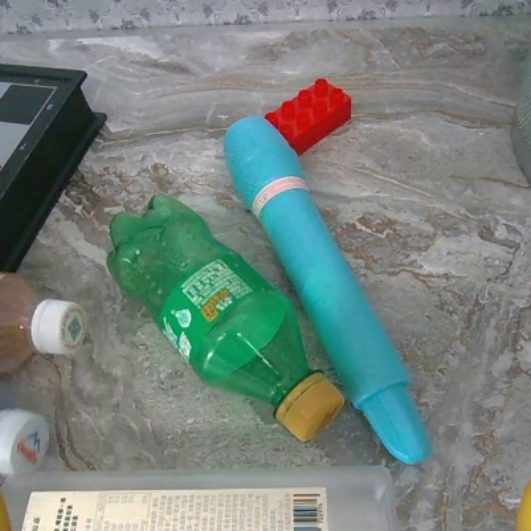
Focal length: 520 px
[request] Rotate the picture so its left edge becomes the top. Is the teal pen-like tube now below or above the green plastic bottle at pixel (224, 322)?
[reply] Below.
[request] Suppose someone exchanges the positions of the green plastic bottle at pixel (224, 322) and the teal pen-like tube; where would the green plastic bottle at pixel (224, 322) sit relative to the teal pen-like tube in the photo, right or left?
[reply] Right.
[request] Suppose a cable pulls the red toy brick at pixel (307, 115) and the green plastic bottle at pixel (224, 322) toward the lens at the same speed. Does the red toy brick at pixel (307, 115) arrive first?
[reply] No.
